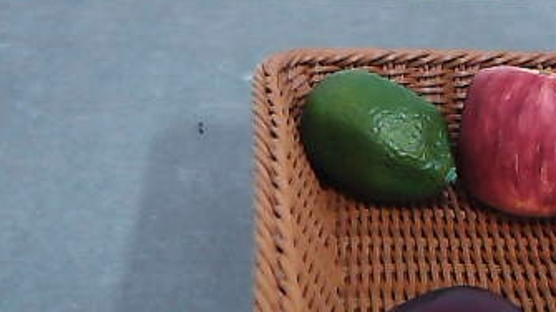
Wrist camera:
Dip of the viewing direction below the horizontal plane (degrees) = 29
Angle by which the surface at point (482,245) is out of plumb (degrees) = 89
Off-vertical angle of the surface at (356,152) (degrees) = 3
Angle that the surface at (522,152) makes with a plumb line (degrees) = 13
